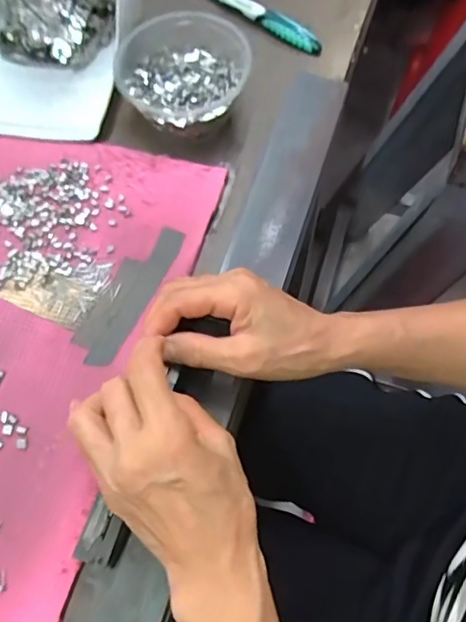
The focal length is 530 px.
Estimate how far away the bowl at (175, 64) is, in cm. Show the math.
Edges: (114, 67), (251, 67)
Physical size ≈ 11.3 cm
Size in pixels = 251 - 114 = 137 px
Distance from the camera = focal length · physical size / size in pixels = 530 · 11.3 / 137 = 43.7 cm
